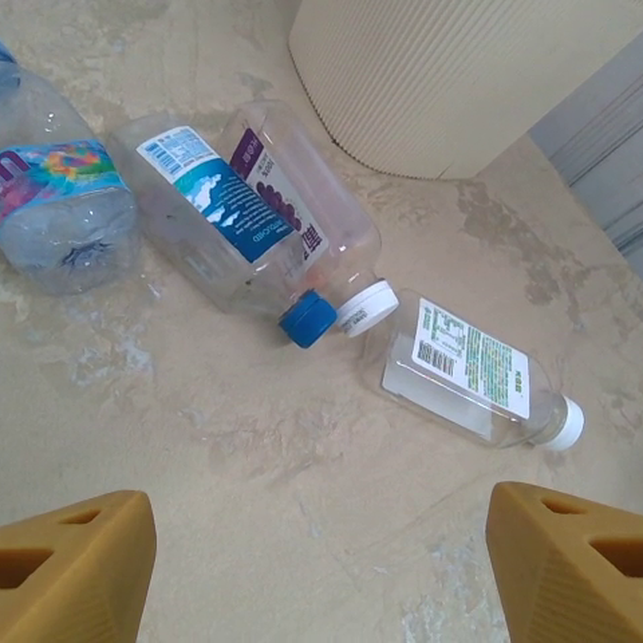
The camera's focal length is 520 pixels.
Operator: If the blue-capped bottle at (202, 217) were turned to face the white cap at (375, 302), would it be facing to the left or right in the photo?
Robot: right
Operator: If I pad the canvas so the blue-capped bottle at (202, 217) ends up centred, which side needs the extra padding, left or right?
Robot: left
